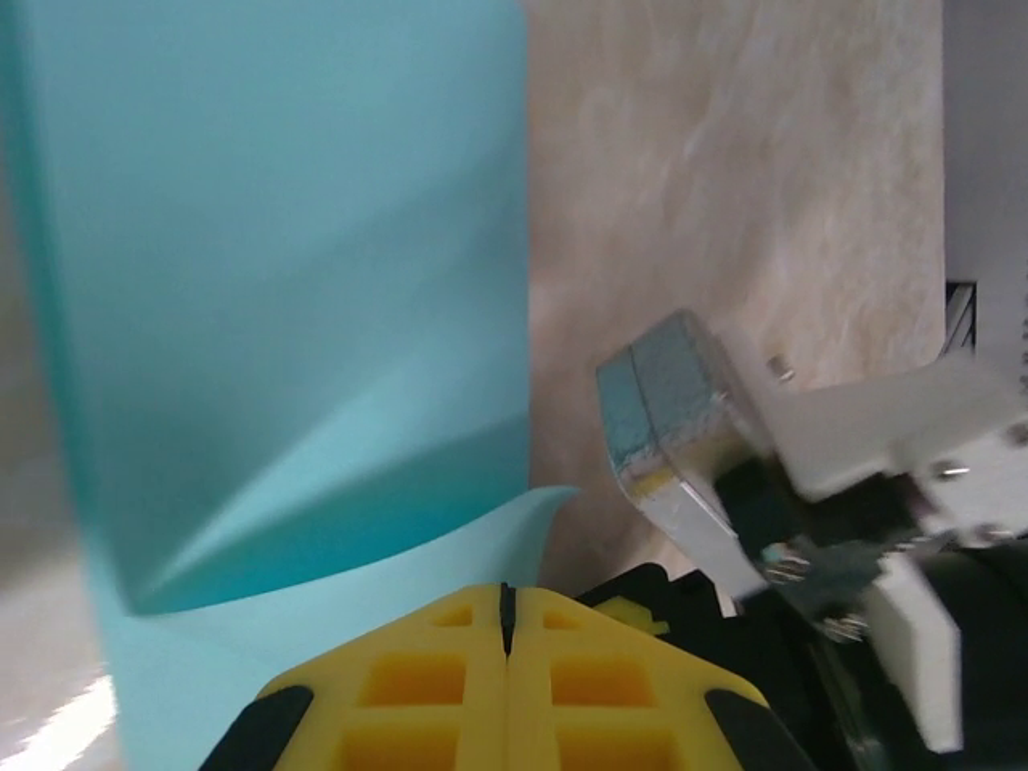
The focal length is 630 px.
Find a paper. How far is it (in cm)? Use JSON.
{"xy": [269, 193], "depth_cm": 11.4}
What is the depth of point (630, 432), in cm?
10.6
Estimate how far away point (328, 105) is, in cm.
11.9
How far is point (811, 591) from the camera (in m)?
0.10
